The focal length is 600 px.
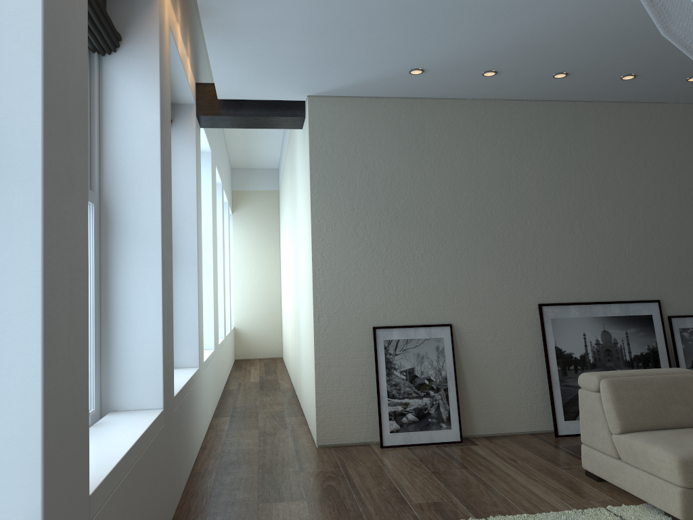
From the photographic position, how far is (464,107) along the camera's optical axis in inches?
212

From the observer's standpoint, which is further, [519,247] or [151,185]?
[519,247]

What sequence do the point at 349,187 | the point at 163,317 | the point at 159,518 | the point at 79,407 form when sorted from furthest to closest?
the point at 349,187
the point at 163,317
the point at 159,518
the point at 79,407

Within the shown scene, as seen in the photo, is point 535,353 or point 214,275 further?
point 214,275

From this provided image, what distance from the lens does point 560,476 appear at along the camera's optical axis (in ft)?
13.3

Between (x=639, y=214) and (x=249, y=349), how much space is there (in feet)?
28.0

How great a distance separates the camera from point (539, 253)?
17.8 ft

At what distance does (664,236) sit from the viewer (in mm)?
5601

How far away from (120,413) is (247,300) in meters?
9.24

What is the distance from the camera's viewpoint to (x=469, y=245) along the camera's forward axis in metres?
5.32

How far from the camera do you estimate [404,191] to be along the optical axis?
17.3 feet

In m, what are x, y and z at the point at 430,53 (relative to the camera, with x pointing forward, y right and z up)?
(4.35, 0.61, 1.50)

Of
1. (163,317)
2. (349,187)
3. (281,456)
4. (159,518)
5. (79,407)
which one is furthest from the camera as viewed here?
(349,187)

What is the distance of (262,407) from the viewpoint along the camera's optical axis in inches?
271

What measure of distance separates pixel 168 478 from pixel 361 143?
10.3 ft

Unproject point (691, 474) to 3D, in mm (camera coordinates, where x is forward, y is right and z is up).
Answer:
(3106, 1788, -1109)

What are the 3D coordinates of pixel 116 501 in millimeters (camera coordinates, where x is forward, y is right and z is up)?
(2172, -831, -873)

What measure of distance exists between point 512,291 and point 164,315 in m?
3.20

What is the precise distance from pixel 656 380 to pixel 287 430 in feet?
10.7

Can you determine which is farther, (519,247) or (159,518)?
(519,247)

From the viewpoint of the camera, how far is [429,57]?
4.44m

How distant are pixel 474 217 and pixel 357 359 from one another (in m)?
1.63

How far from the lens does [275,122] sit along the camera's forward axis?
561 centimetres
